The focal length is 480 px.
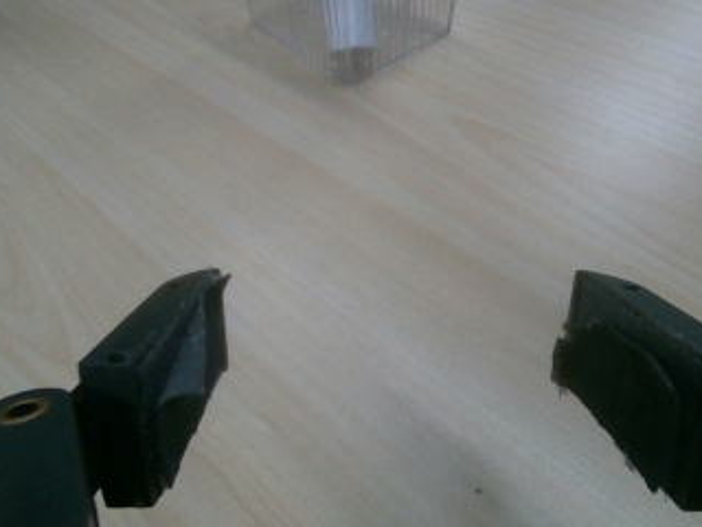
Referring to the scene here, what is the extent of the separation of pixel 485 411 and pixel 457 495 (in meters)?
0.027

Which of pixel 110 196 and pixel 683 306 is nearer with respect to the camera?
pixel 683 306

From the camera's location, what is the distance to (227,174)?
0.222 m

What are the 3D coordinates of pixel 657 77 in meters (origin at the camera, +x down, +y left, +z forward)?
(-0.096, -0.158, 0.244)

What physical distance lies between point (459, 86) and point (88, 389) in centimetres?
23.3

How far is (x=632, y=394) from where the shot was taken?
0.079 metres

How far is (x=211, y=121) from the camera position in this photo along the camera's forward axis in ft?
0.801

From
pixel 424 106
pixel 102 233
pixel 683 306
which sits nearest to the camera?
pixel 683 306

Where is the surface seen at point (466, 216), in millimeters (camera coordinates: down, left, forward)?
(-20, -48, 200)

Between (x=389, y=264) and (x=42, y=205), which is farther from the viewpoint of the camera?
(x=42, y=205)

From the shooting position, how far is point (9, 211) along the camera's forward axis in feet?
0.708

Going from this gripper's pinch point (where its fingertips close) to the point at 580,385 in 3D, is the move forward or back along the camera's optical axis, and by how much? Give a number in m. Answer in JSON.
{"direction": "back", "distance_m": 0.019}

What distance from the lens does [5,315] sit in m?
0.185

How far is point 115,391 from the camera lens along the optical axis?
0.065 metres

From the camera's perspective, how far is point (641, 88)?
0.240 metres

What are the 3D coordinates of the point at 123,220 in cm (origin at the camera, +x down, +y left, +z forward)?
(-1.9, 10.0, 20.9)

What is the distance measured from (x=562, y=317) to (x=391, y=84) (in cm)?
15.1

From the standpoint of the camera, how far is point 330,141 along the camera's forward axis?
23.0cm

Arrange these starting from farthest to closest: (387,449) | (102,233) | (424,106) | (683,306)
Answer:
1. (424,106)
2. (102,233)
3. (683,306)
4. (387,449)

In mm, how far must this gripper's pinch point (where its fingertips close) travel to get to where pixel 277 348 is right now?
72

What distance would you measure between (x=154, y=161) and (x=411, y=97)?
0.434ft

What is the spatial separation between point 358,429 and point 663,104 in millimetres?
215

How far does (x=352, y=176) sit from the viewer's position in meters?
0.216

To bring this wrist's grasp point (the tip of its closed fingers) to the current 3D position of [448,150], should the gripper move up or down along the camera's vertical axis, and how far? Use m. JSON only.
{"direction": "up", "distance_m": 0.059}

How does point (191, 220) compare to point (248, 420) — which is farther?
point (191, 220)

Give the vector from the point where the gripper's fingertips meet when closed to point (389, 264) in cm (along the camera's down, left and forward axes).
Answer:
(-0.6, -0.7, 7.6)
